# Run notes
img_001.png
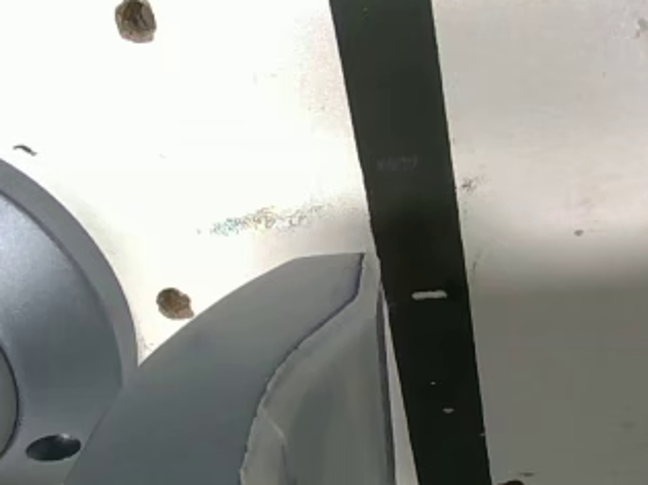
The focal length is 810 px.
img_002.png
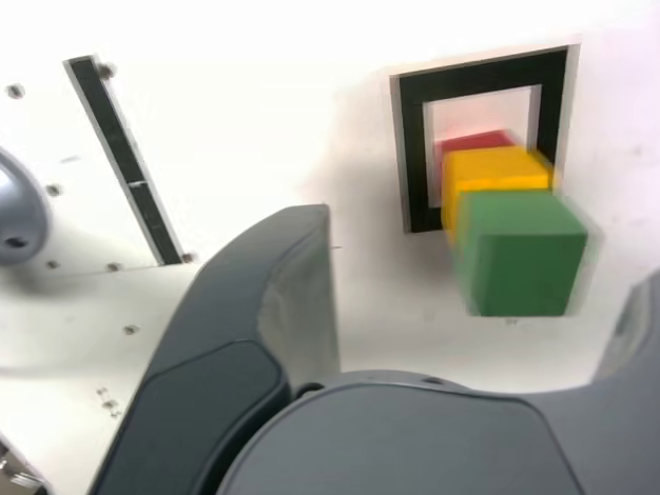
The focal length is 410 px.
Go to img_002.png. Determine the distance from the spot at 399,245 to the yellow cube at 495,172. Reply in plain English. They're about 11.4 centimeters apart.
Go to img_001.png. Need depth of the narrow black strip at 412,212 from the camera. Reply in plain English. Close to 18.3 centimeters.
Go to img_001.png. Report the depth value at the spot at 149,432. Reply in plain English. Depth: 8.7 centimeters.
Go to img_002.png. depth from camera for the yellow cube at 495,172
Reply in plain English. That's 19.1 centimeters.
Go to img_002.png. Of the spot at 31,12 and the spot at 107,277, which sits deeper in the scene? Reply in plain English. I think the spot at 107,277.
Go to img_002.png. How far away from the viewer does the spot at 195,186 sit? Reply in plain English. That's 28.2 centimeters.
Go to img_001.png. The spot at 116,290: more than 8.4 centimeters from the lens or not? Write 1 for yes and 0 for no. 1
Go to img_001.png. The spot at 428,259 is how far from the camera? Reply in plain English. Its depth is about 18.7 centimeters.
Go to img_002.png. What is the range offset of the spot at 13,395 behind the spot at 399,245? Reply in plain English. Looks like 12.2 centimeters.
